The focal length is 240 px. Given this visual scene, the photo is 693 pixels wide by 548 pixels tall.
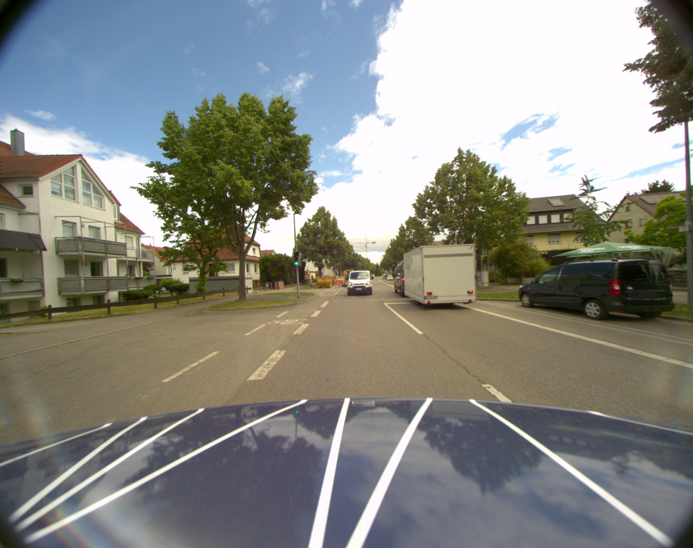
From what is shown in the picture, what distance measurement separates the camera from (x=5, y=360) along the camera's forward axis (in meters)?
5.44

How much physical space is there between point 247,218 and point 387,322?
11742 millimetres

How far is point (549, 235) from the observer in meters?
32.6

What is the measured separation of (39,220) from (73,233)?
2333 mm

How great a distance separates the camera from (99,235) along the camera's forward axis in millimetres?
19427

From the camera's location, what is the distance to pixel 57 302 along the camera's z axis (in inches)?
639

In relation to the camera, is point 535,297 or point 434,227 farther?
point 434,227

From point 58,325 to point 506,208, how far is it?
28395 millimetres

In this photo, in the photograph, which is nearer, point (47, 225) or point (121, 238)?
point (47, 225)

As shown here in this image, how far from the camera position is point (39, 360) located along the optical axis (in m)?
5.52

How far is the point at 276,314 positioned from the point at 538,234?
36940 mm

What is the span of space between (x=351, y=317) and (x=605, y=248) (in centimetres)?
1857

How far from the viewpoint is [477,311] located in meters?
10.3

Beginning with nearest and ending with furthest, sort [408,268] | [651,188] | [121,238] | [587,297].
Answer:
[587,297] → [408,268] → [121,238] → [651,188]

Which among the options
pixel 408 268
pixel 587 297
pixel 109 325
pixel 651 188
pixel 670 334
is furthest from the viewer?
pixel 651 188

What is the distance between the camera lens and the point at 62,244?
16347mm

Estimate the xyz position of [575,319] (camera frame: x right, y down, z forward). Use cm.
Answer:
(754, 142, 807)

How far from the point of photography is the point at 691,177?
7.14 meters

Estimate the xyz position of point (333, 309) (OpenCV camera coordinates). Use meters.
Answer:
(-0.73, 1.65, 12.25)

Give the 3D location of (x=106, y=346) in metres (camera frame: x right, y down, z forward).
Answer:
(-6.46, 1.88, 6.52)

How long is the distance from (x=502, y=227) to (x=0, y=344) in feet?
86.7

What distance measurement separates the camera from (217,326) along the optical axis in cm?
890

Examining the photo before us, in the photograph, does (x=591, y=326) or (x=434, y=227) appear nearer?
(x=591, y=326)
